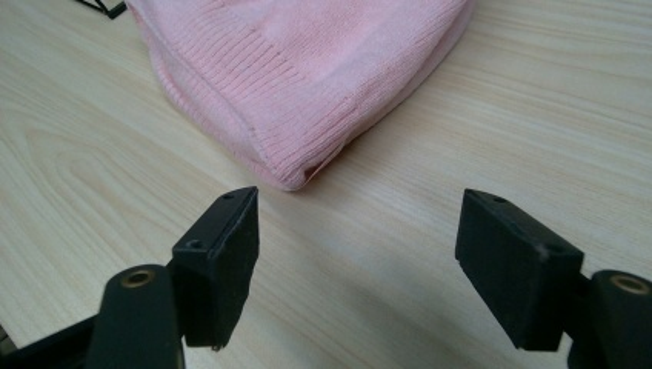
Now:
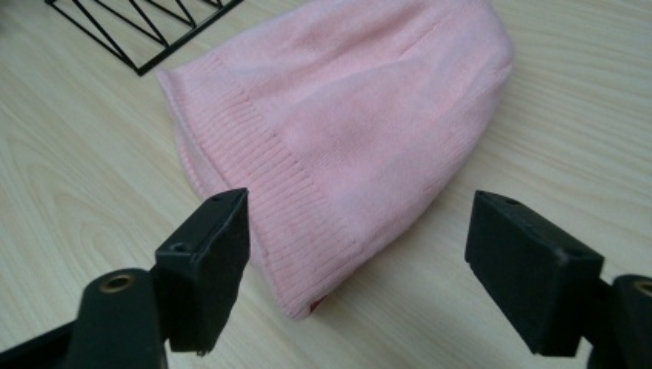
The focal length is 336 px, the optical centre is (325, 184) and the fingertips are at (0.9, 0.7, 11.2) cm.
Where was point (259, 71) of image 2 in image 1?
out of view
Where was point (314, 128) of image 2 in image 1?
[294, 17]
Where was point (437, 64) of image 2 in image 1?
out of view
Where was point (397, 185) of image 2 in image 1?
[386, 43]
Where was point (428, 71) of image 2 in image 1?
out of view
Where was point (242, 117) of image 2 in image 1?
[218, 20]
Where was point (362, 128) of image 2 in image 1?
[345, 11]
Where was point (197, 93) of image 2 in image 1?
[170, 6]
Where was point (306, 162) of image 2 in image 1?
[290, 52]
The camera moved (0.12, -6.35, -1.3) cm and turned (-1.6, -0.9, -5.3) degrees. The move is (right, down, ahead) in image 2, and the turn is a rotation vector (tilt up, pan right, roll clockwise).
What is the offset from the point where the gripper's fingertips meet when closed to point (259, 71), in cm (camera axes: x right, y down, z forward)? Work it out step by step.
In image 1: out of view, so can't triangulate
Estimated depth ≈ 21.8 cm
Right of the camera = (x - centre x) × depth / focal length = (259 - 325) × 21.8 / 336 = -4.3 cm
Down from the camera = (y - centre y) × depth / focal length = (71 - 184) × 21.8 / 336 = -7.3 cm
Offset = (right, down, depth) - fingertips = (-4.3, -7.3, 21.8) - (0.9, 0.7, 11.2) = (-5.2, -8.0, 10.6) cm
Between the fingers? no
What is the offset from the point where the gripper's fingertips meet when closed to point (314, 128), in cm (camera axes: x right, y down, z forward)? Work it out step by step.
In image 1: (294, 17)
Lens distortion: small
With the camera's turn undone = (294, 17) rotated by (1.6, 0.9, 5.3) degrees = (315, 3)
Disparity in y = 3 - 128 = -125 px
Pixels from centre = 3 - 184 = -181 px
Depth = (focal length × move down - pixels from centre × move ahead) / disparity = (336 × (-6.35) - (-181) × (-1.3)) / (-125) = (-2133.6 - 235.3) / (-125) = -2368.9 / (-125) = 19.0 cm
Right of the camera = (x - centre x) × depth / focal length = (314 - 325) × 19.0 / 336 = -0.6 cm
Down from the camera = (y - centre y) × depth / focal length = (128 - 184) × 19.0 / 336 = -3.2 cm
Offset = (right, down, depth) - fingertips = (-0.6, -3.2, 19.0) - (0.9, 0.7, 11.2) = (-1.5, -3.9, 7.8) cm
Between the fingers? no
